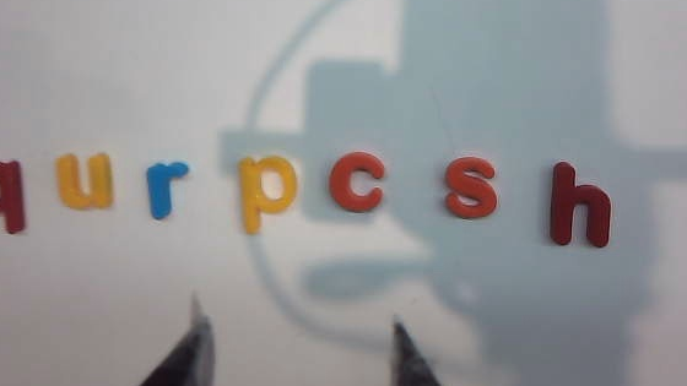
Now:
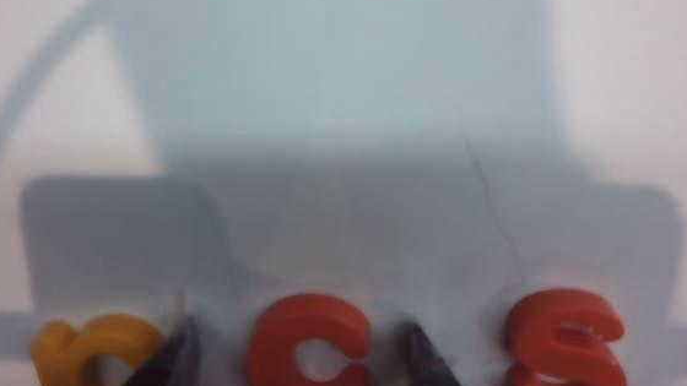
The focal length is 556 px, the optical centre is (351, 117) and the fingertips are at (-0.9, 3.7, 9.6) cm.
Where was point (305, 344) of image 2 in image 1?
[356, 173]
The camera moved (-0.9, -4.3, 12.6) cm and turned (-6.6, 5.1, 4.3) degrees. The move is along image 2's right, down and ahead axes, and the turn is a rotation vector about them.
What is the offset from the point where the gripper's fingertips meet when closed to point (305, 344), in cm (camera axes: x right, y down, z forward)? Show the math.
In image 1: (356, 173)
Lens distortion: small
With the camera's turn undone = (356, 173) rotated by (6.6, -5.1, -4.3) degrees = (308, 110)
Parallax in y = 110 - 344 = -234 px
Pixels from centre = 110 - 117 = -7 px
Depth = (focal length * move down - pixels from centre * move ahead) / parallax = (556 * (-4.3) - (-7) * 12.6) / (-234) = (-2390.8 - (-88.2)) / (-234) = -2302.6 / (-234) = 9.8 cm
Right of the camera = (x - centre x) * depth / focal length = (305 - 351) * 9.8 / 556 = -0.8 cm
Down from the camera = (y - centre y) * depth / focal length = (344 - 117) * 9.8 / 556 = 4.0 cm
Offset = (right, down, depth) - fingertips = (-0.8, 4.0, 9.8) - (-0.9, 3.7, 9.6) = (0.1, 0.3, 0.2) cm
Between the fingers? yes
